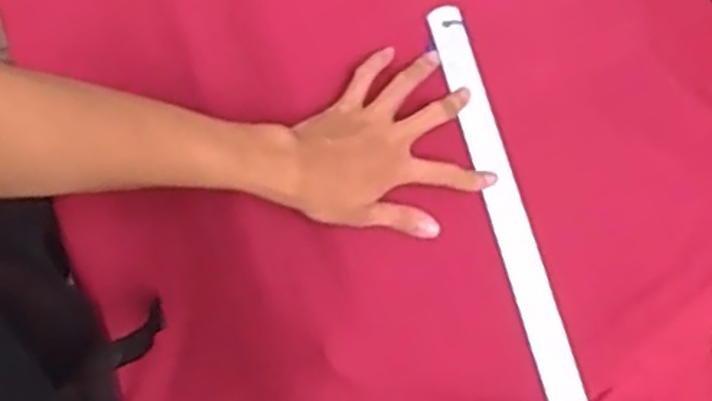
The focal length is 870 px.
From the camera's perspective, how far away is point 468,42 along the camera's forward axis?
690 mm

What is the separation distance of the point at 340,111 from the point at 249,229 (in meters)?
0.130

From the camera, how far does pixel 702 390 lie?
72.5 centimetres

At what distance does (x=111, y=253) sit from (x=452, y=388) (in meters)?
0.300

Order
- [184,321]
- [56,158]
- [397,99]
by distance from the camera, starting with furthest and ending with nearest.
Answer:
[184,321]
[397,99]
[56,158]

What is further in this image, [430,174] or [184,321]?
[184,321]

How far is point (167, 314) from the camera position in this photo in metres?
0.718

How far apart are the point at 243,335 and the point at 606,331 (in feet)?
0.933

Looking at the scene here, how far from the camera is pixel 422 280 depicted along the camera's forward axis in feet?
2.202

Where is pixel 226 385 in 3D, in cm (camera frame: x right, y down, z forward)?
(-10.5, 15.1, 71.0)

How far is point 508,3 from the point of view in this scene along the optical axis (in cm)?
69.3

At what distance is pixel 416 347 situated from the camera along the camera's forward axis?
667 millimetres

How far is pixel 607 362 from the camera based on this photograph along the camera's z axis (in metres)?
0.663

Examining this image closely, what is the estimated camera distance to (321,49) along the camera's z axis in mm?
709

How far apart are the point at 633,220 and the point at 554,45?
0.494 feet

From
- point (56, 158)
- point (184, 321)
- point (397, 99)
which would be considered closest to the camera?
point (56, 158)

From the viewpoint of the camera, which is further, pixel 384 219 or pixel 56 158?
pixel 384 219

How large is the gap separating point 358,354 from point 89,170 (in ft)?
0.922

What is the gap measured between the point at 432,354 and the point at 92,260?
0.291 metres

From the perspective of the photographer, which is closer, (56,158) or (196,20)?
(56,158)

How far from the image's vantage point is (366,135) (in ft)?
2.067

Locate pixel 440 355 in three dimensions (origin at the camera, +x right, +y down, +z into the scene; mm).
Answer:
(64, 118, 662)

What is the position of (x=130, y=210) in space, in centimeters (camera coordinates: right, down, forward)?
(-18.6, 0.8, 72.0)
